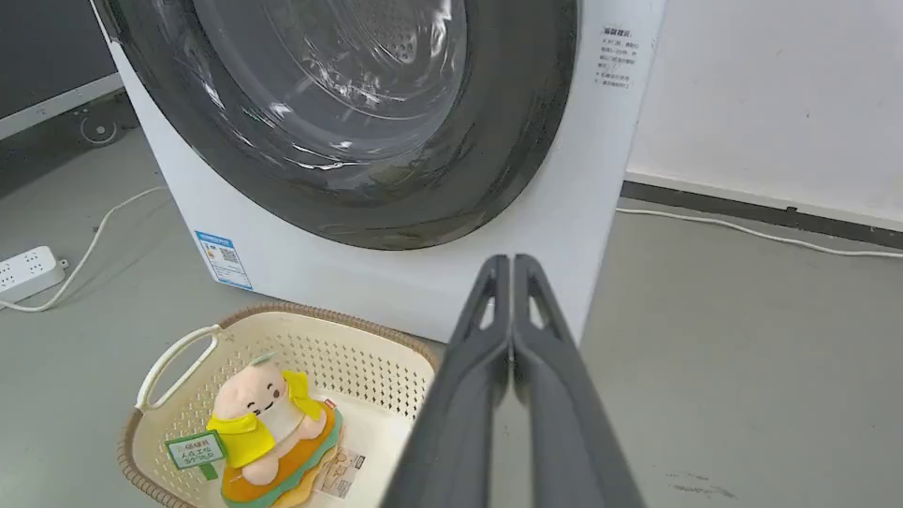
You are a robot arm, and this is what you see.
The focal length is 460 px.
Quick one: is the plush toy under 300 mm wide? yep
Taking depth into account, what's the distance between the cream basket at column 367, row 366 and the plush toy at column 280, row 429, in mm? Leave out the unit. 128
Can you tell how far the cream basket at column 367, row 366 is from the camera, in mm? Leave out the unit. 588
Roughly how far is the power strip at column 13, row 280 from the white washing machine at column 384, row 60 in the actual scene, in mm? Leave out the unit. 806
